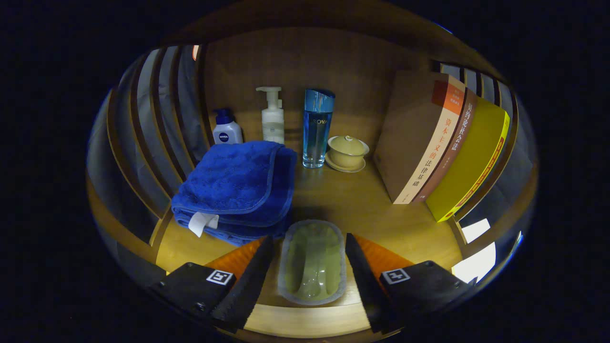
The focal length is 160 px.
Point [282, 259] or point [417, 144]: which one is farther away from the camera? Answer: point [417, 144]
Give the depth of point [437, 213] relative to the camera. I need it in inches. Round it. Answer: about 9 in
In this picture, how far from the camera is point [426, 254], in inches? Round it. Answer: about 7 in
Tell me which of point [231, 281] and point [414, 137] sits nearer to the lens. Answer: point [231, 281]
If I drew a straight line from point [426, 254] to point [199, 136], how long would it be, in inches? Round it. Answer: about 22 in
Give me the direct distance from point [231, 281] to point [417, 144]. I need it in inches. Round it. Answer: about 12 in
